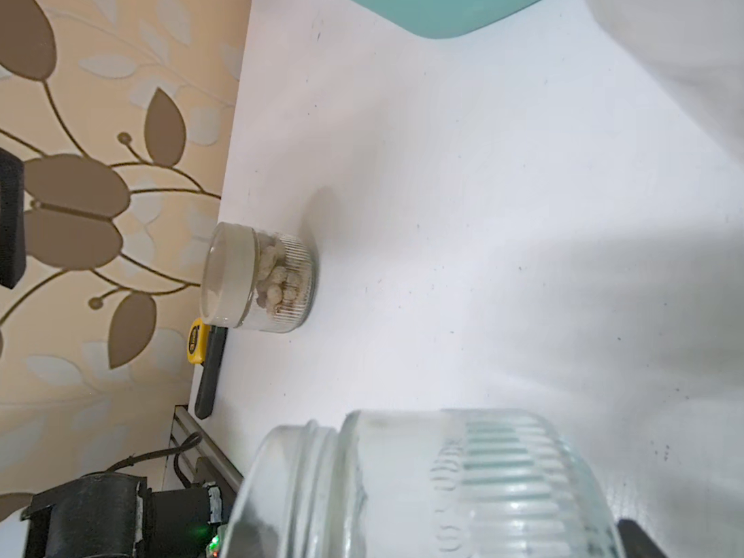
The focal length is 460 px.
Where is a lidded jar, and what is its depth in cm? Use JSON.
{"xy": [259, 276], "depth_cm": 36.5}
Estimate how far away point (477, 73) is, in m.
0.256
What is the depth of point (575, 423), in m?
0.180
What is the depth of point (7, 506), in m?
0.634
